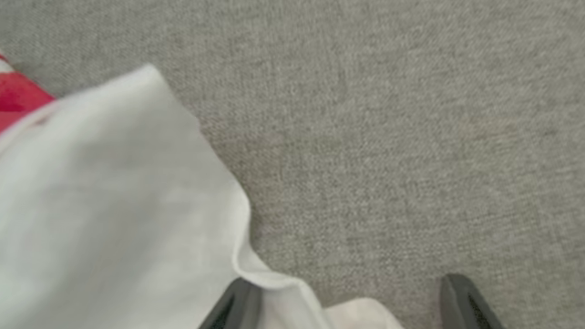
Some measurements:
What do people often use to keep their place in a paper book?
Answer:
A bookmark
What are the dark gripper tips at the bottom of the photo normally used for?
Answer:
They are used for grasping and holding things.
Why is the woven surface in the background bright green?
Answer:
The woven surface isn't green; it is grey.
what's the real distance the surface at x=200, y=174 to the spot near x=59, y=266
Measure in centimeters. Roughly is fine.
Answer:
3 centimeters
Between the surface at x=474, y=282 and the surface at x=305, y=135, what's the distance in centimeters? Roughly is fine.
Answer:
5 centimeters
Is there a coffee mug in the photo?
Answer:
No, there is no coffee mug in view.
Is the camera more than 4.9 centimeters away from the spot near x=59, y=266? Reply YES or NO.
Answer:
YES
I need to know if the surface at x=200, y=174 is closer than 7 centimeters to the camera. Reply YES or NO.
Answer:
NO
